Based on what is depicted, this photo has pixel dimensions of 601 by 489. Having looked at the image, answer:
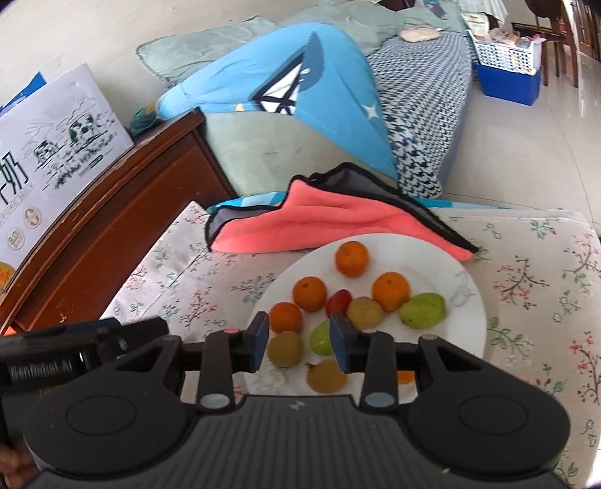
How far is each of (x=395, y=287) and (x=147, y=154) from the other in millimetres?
393

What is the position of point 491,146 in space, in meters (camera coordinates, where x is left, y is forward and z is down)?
(-0.770, 0.853, -0.421)

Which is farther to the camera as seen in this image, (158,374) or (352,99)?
(352,99)

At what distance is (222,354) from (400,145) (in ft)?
1.249

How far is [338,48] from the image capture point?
25.1 centimetres

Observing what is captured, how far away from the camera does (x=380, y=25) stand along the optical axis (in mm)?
1062

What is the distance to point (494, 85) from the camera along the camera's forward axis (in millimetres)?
1051

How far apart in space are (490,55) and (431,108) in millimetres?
1096

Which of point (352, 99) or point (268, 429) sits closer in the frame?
point (268, 429)

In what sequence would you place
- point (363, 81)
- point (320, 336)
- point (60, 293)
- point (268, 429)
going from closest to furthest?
point (268, 429)
point (320, 336)
point (363, 81)
point (60, 293)

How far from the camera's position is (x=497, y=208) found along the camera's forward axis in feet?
0.837

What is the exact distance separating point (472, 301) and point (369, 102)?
0.247m

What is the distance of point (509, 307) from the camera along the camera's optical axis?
7.17 inches

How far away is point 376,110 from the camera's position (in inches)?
11.95

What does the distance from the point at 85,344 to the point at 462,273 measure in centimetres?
27.1

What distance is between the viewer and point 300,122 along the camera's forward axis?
13.39 inches

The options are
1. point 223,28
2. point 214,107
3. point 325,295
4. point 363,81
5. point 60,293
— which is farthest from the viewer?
point 223,28

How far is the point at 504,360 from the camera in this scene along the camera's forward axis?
0.515 ft

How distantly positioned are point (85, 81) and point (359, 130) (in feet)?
1.526

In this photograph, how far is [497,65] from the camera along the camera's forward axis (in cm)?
94.8

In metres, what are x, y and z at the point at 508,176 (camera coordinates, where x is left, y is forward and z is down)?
(-0.712, 0.720, -0.258)

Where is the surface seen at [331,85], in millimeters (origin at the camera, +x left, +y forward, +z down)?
(-40, 280, -193)
